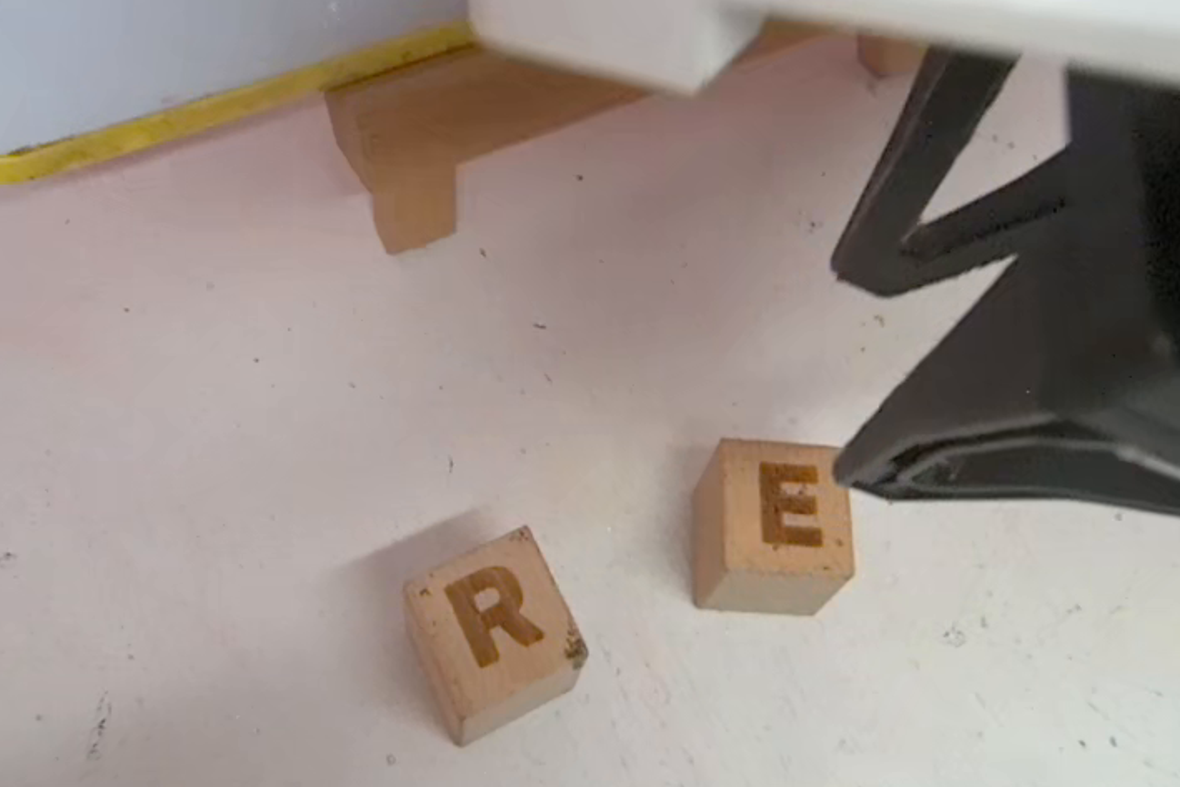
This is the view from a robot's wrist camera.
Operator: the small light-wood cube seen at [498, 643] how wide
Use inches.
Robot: The small light-wood cube seen at [498, 643]: about 1.2 in.
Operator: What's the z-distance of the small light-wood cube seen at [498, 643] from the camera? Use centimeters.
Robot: 22.8 cm or so.
